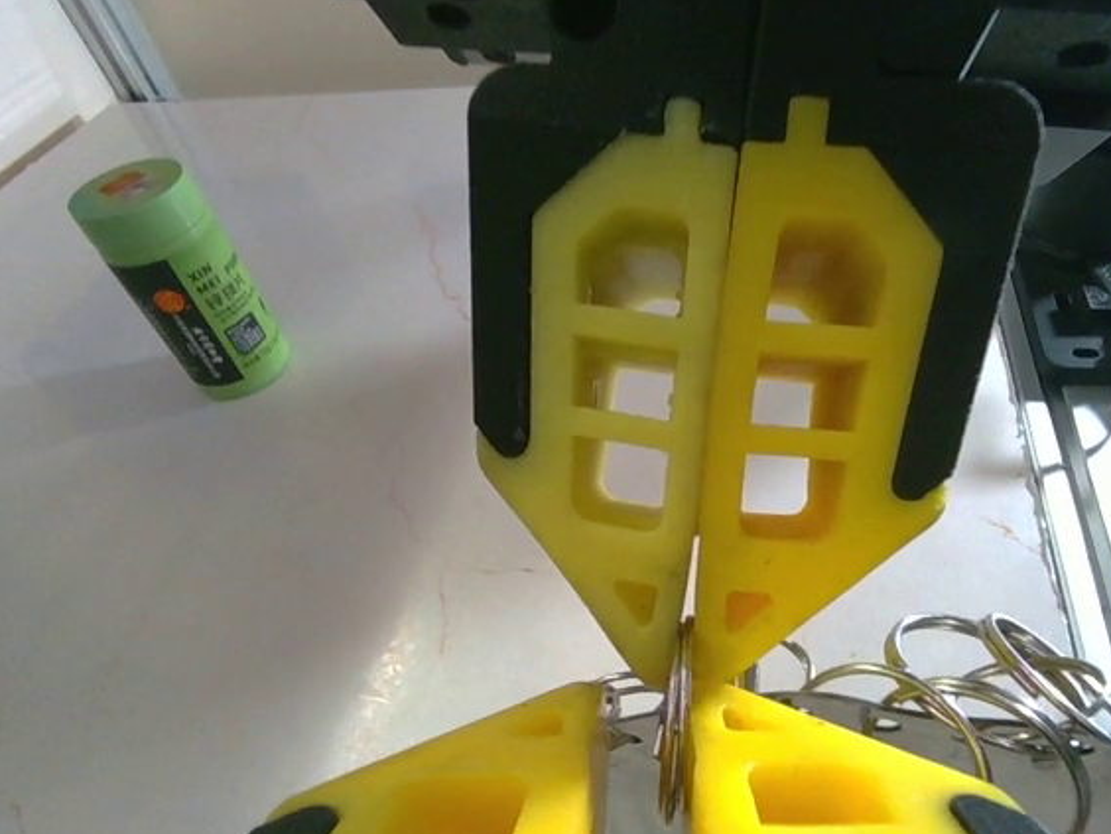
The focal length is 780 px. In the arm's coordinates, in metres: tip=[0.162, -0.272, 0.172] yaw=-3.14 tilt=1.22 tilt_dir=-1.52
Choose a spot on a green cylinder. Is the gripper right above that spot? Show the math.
Green cylinder: pixel (180, 280)
Going straight down, the gripper lands at: (642, 723)
Offset right in the picture ≈ -0.214 m
Offset up in the picture ≈ 0.245 m
Picture right, in the arm's axes = (cos(yaw), sin(yaw)) = (cos(-3.14), sin(-3.14)) = (-1.000, -0.002)
Picture up, in the arm's axes = (-sin(yaw), cos(yaw)) = (0.002, -1.000)
Move = offset right · picture right + offset up · picture up = -0.214 · (-1.000, -0.002) + 0.245 · (0.002, -1.000) = (0.214, -0.245) m
Target = tip + move = (0.162, -0.272) + (0.214, -0.245) = (0.376, -0.517) m
Length of the move = √(0.214² + (-0.245)²) = 0.325 m
Lined up (within 0.02 m)? 0.325 ≥ 0.02, so no
